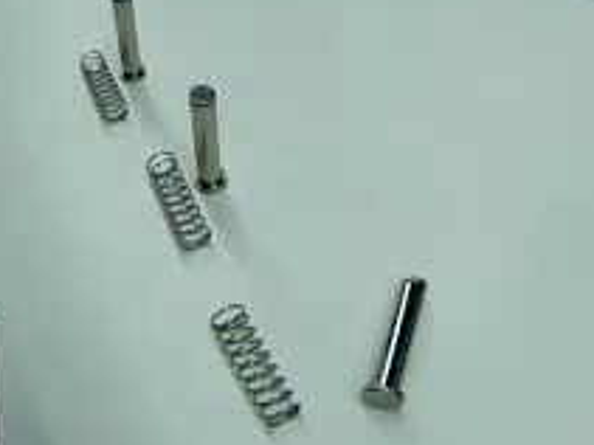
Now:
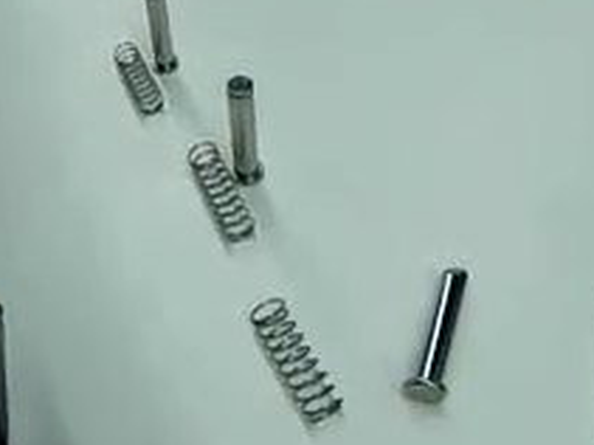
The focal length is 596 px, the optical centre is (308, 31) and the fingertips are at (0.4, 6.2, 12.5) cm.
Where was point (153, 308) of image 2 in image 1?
[116, 312]
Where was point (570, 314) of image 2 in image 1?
[539, 323]
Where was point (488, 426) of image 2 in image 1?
[449, 433]
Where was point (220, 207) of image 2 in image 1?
[177, 215]
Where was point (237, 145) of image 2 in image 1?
[200, 153]
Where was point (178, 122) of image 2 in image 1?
[143, 130]
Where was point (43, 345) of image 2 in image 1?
[16, 347]
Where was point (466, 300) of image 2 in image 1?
[424, 309]
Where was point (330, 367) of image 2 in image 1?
[289, 373]
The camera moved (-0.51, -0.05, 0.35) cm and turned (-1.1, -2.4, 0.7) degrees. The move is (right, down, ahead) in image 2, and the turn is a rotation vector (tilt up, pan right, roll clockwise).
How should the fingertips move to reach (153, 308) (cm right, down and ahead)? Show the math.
Same point in image 1: (116, 312)
Lens distortion: too large to triangulate
Depth by eye ≈ 21.9 cm
Right of the camera ≈ -6.3 cm
Down from the camera ≈ 11.3 cm
From the fingertips = (right, down, depth) - fingertips = (-6.3, 11.3, 21.9) - (0.4, 6.2, 12.5) = (-6.7, 5.1, 9.4) cm
Between the fingers? no
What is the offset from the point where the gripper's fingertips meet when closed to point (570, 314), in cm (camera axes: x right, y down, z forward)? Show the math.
Same point in image 1: (539, 323)
Lens distortion: too large to triangulate
Depth by eye ≈ 21.5 cm
Right of the camera ≈ 11.1 cm
Down from the camera ≈ 12.0 cm
From the fingertips = (right, down, depth) - fingertips = (11.1, 12.0, 21.5) - (0.4, 6.2, 12.5) = (10.7, 5.8, 9.0) cm
Between the fingers? no
